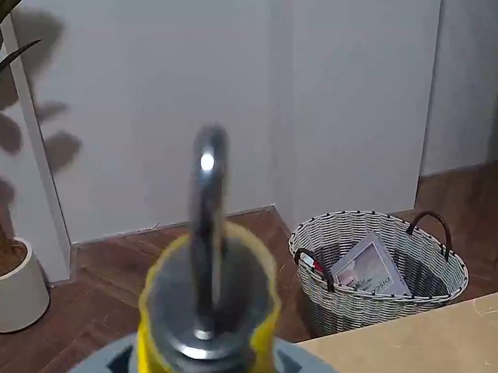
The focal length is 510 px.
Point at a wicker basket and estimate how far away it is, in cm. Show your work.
Pixel: (431, 268)
Endpoints: (299, 280), (451, 243)
Size in the image = sqrt((451 - 299)^2 + (280 - 243)^2) = 156 px
True size ≈ 37.5 cm
Depth = focal length * true size / size in the image = 510 * 37.5 / 156 = 122.6 cm
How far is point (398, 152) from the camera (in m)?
1.799
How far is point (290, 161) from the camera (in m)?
1.739
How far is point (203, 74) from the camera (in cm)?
169.3
